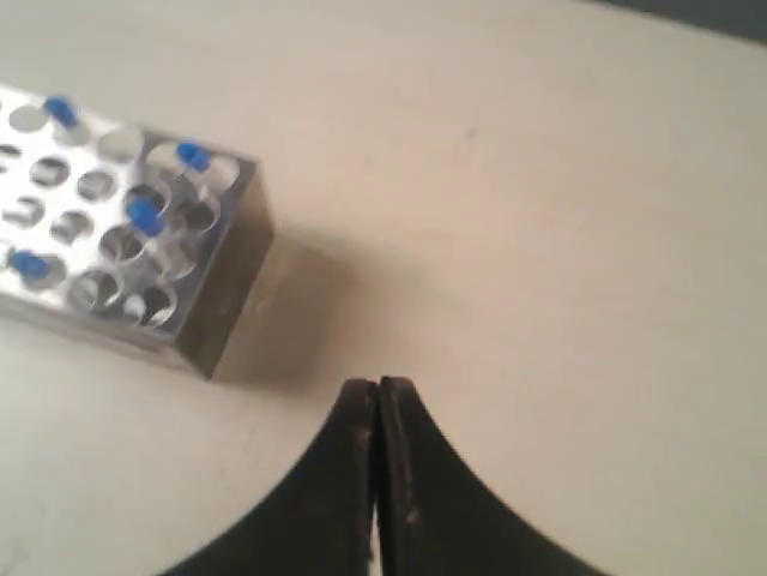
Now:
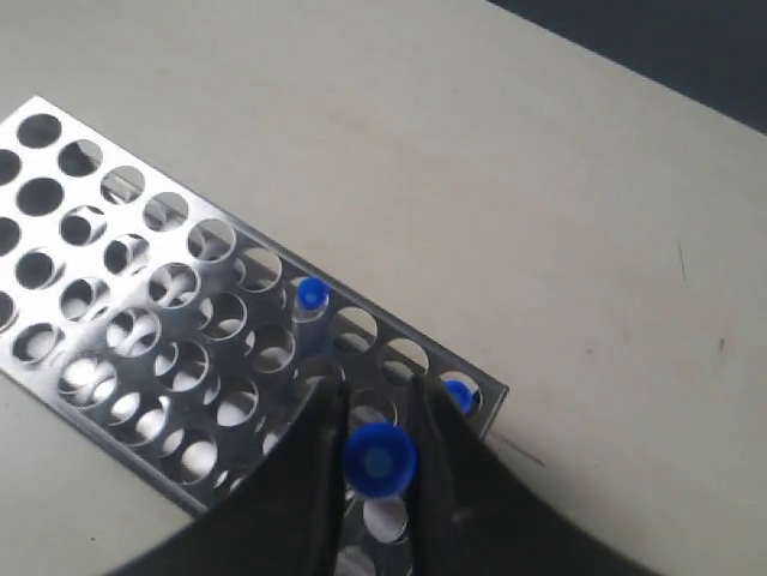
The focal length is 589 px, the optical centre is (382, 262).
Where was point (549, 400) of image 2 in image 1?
[341, 209]
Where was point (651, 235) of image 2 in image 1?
[408, 73]
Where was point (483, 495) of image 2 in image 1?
on the gripper
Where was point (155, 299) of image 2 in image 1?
out of view
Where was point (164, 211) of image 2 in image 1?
out of view
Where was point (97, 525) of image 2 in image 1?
out of view
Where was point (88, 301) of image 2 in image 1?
out of view
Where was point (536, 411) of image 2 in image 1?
[331, 219]
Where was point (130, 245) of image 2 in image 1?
out of view
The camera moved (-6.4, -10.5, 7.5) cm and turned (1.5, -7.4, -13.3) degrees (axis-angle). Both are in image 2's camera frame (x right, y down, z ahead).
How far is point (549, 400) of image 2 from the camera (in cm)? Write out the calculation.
In image 1: (341, 209)
Lens distortion: small
With the camera's turn undone = (341, 209) rotated by (-1.5, 7.4, 13.3) degrees = (428, 225)
Parallax in y = 225 − 400 = -175 px
Pixels from centre = 225 − 262 = -37 px
Depth = (focal length × move down − pixels from centre × move ahead) / parallax = (589 × (-10.5) − (-37) × 7.5) / (-175) = (-6184.5 − (-277.5)) / (-175) = -5907 / (-175) = 33.8 cm
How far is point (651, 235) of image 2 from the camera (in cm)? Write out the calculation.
In image 1: (408, 73)
Lens distortion: small
With the camera's turn undone = (408, 73) rotated by (-1.5, 7.4, 13.3) degrees = (526, 106)
Parallax in y = 106 − 235 = -129 px
Pixels from centre = 106 − 262 = -156 px
Depth = (focal length × move down − pixels from centre × move ahead) / parallax = (589 × (-10.5) − (-156) × 7.5) / (-129) = (-6184.5 − (-1170)) / (-129) = -5014.5 / (-129) = 38.9 cm
